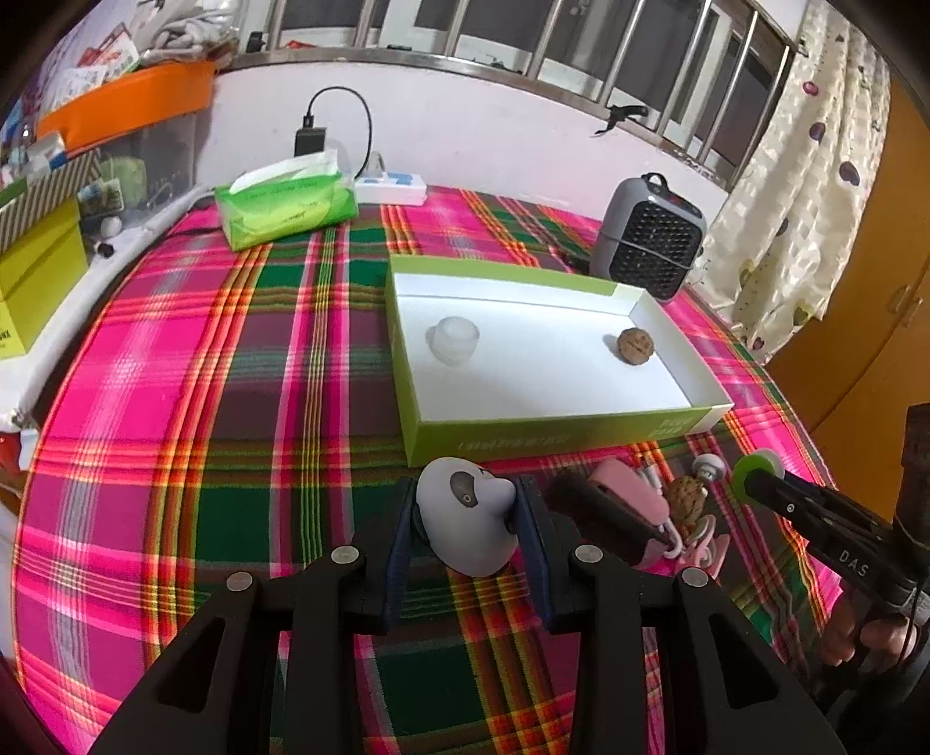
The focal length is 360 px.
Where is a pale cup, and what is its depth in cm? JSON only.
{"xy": [455, 340], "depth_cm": 20.9}
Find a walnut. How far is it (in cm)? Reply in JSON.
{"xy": [635, 347], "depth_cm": 26.0}
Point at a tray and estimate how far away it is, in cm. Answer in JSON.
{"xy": [668, 433], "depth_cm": 21.6}
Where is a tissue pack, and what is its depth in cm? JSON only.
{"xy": [285, 203], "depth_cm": 27.5}
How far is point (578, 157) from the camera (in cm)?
50.9
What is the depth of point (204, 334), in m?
0.192
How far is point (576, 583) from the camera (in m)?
0.069
